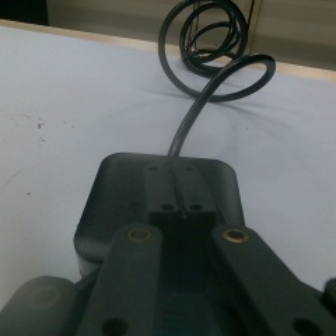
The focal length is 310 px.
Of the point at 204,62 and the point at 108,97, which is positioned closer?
the point at 108,97

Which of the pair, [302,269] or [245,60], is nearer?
[302,269]

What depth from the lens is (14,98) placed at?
29.3 cm

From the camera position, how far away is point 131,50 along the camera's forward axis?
1.356 ft

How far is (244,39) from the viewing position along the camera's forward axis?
0.992 feet

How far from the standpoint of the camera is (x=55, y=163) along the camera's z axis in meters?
0.219

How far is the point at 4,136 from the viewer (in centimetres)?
24.2

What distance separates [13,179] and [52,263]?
0.079 m

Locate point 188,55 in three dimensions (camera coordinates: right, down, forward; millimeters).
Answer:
(23, -134, 365)

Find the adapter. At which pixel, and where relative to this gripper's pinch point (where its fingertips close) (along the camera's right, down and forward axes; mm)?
(160, 192), offset (-1, 1, -23)

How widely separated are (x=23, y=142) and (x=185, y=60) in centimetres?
22.0

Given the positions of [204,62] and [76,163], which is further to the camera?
[204,62]

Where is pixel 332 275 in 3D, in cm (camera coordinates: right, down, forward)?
(8.3, 5.5, 16.3)

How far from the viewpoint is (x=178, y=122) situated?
272mm

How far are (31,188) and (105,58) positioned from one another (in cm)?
24.8

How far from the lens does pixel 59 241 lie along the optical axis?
0.542 ft

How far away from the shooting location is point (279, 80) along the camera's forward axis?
356 mm

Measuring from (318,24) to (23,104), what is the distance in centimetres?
130.6
